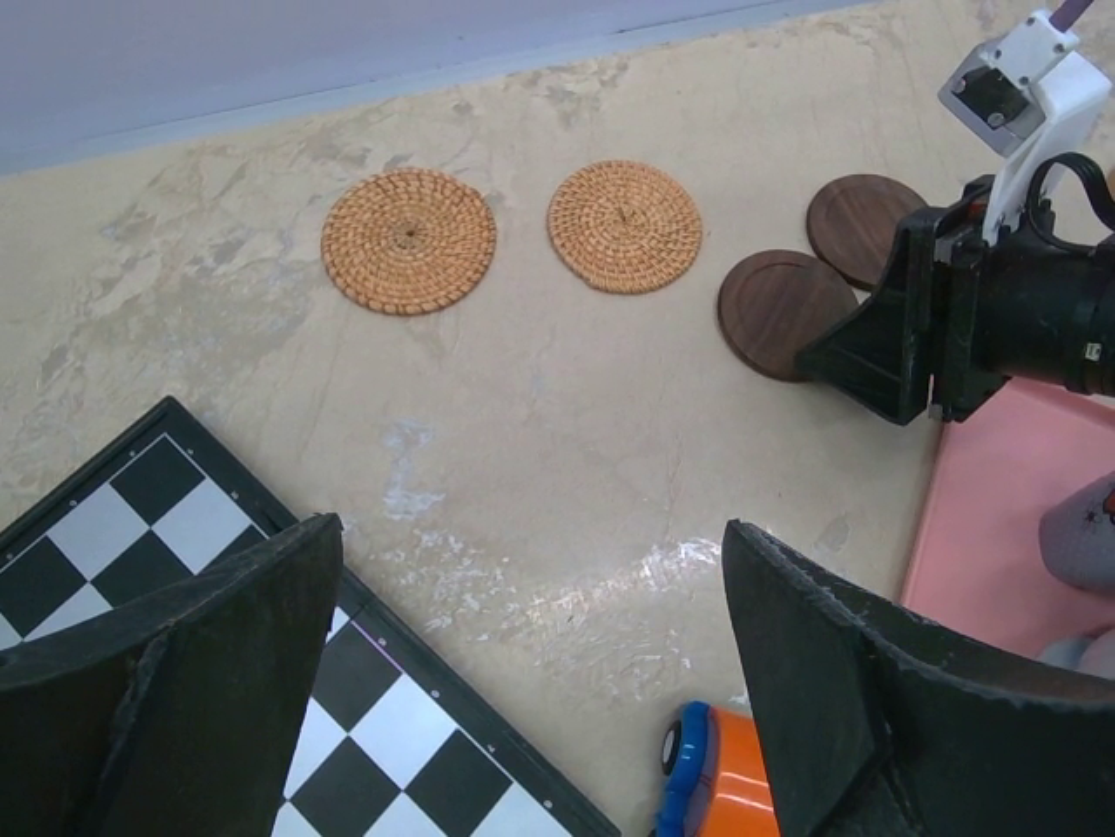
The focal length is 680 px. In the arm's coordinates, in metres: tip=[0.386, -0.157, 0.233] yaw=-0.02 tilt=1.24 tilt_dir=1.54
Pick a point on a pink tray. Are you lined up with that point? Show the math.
Pink tray: pixel (1039, 443)
Where the gripper would land if it went straight down: (537, 635)
Offset right in the picture ~ 0.296 m
Offset up in the picture ~ 0.107 m
Picture right, in the arm's axes = (cos(yaw), sin(yaw)) = (cos(-0.02), sin(-0.02)) = (1.000, -0.020)
Picture up, in the arm's axes = (-sin(yaw), cos(yaw)) = (0.020, 1.000)
Move = offset right * picture right + offset up * picture up = 0.296 * (1.000, -0.020) + 0.107 * (0.020, 1.000) = (0.298, 0.101) m
New position = tip + move = (0.386, -0.157) + (0.298, 0.101) = (0.684, -0.056) m
Length of the move = sqrt(0.298**2 + 0.101**2) = 0.315 m
Lined up (within 0.02 m)? 0.315 >= 0.02, so no
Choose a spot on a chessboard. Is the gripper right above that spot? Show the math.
Chessboard: pixel (405, 754)
Where the gripper would land if it went straight down: (537, 635)
Offset right in the picture ~ -0.059 m
Offset up in the picture ~ -0.054 m
Picture right, in the arm's axes = (cos(yaw), sin(yaw)) = (cos(-0.02), sin(-0.02)) = (1.000, -0.020)
Picture up, in the arm's axes = (-sin(yaw), cos(yaw)) = (0.020, 1.000)
Move = offset right * picture right + offset up * picture up = -0.059 * (1.000, -0.020) + (-0.054) * (0.020, 1.000) = (-0.060, -0.053) m
New position = tip + move = (0.386, -0.157) + (-0.060, -0.053) = (0.326, -0.210) m
Length of the move = sqrt((-0.060)**2 + (-0.053)**2) = 0.080 m
Lined up (within 0.02 m)? 0.080 >= 0.02, so no
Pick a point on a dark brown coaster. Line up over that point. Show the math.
Dark brown coaster: pixel (784, 297)
Where the gripper would land if it went straight down: (537, 635)
Offset right in the picture ~ 0.151 m
Offset up in the picture ~ 0.199 m
Picture right, in the arm's axes = (cos(yaw), sin(yaw)) = (cos(-0.02), sin(-0.02)) = (1.000, -0.020)
Picture up, in the arm's axes = (-sin(yaw), cos(yaw)) = (0.020, 1.000)
Move = offset right * picture right + offset up * picture up = 0.151 * (1.000, -0.020) + 0.199 * (0.020, 1.000) = (0.155, 0.196) m
New position = tip + move = (0.386, -0.157) + (0.155, 0.196) = (0.541, 0.039) m
Length of the move = sqrt(0.155**2 + 0.196**2) = 0.250 m
Already lined up (within 0.02 m)? 0.250 >= 0.02, so no
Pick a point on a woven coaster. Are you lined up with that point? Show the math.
Woven coaster: pixel (408, 239)
Where the gripper would land if it went straight down: (537, 635)
Offset right in the picture ~ -0.083 m
Offset up in the picture ~ 0.234 m
Picture right, in the arm's axes = (cos(yaw), sin(yaw)) = (cos(-0.02), sin(-0.02)) = (1.000, -0.020)
Picture up, in the arm's axes = (-sin(yaw), cos(yaw)) = (0.020, 1.000)
Move = offset right * picture right + offset up * picture up = -0.083 * (1.000, -0.020) + 0.234 * (0.020, 1.000) = (-0.078, 0.236) m
New position = tip + move = (0.386, -0.157) + (-0.078, 0.236) = (0.308, 0.079) m
Length of the move = sqrt((-0.078)**2 + 0.236**2) = 0.249 m
Lined up (within 0.02 m)? 0.249 >= 0.02, so no
